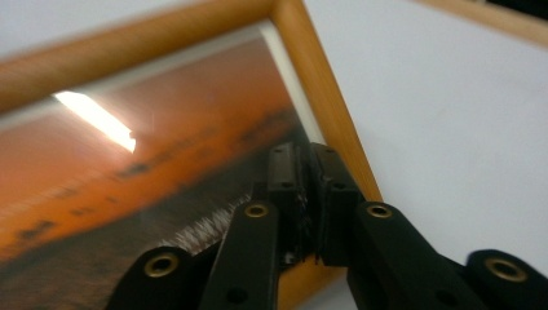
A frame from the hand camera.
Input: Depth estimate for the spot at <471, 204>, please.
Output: It's about 152 mm away.
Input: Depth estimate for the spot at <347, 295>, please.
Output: It's about 110 mm away.
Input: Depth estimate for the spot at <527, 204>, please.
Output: It's about 152 mm away.
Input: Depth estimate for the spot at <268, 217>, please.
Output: It's about 67 mm away.
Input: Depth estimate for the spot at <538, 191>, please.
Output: It's about 157 mm away.
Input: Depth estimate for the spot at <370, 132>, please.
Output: It's about 182 mm away.
